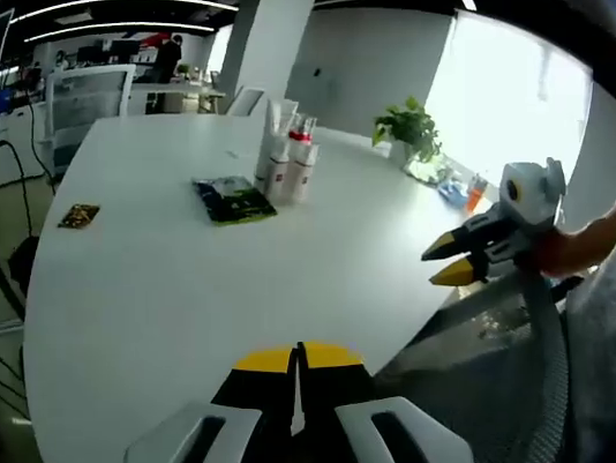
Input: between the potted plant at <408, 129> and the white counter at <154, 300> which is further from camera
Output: When the potted plant at <408, 129> and the white counter at <154, 300> are compared by camera distance, the farther is the potted plant.
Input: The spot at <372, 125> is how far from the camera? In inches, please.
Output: The spot at <372, 125> has a depth from the camera of 107.0 inches.
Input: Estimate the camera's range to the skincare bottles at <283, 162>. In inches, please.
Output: The camera is separated from the skincare bottles at <283, 162> by 16.0 inches.
